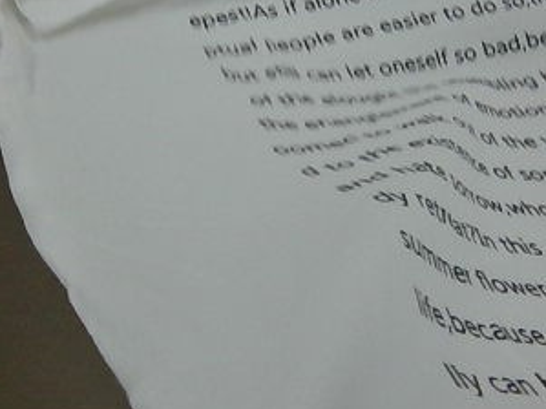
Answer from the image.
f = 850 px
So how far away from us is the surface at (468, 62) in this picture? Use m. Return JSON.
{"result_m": 0.414}
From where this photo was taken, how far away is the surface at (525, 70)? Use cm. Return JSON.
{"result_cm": 41.7}
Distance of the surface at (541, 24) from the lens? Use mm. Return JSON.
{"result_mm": 424}
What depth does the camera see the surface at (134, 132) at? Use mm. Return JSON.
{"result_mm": 378}
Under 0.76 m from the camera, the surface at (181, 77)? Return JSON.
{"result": true}
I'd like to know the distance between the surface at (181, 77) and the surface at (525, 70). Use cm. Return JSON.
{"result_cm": 16.6}
